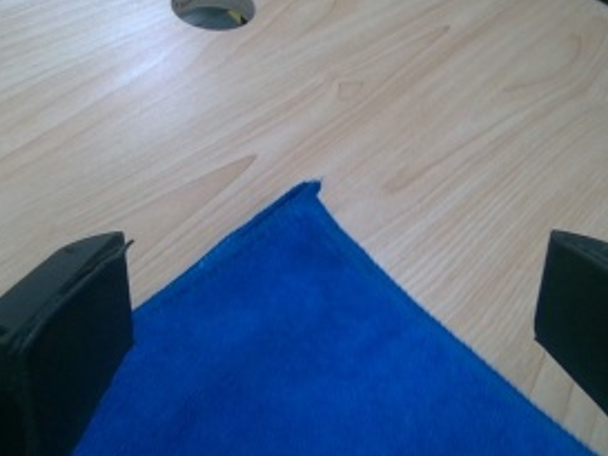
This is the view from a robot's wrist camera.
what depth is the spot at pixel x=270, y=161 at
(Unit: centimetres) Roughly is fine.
about 22 centimetres
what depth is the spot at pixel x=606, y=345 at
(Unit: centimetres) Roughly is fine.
about 8 centimetres
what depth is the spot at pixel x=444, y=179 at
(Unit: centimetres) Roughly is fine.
about 24 centimetres
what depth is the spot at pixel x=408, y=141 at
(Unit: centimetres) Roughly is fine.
about 25 centimetres
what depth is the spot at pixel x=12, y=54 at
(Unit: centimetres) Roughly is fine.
about 23 centimetres
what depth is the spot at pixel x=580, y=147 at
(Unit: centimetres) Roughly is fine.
about 27 centimetres
